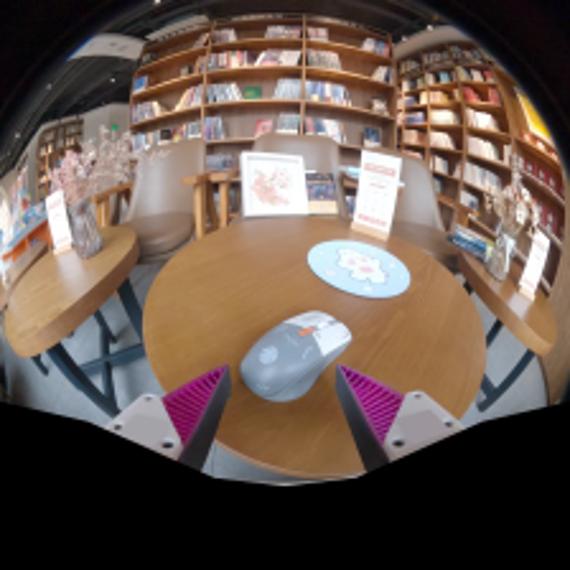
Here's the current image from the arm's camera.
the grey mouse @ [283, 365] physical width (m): 0.061
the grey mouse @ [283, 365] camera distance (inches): 7.2
